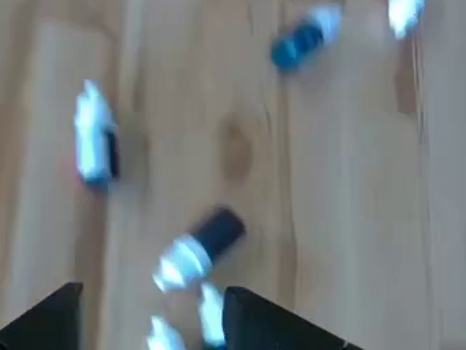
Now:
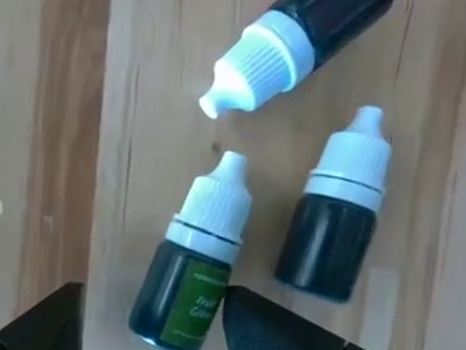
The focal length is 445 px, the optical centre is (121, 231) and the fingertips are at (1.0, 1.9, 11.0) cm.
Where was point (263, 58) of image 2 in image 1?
[184, 259]
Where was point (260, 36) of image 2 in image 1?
[181, 247]
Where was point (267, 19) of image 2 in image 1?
[183, 238]
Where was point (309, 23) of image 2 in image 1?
[203, 240]
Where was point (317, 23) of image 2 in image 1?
[207, 240]
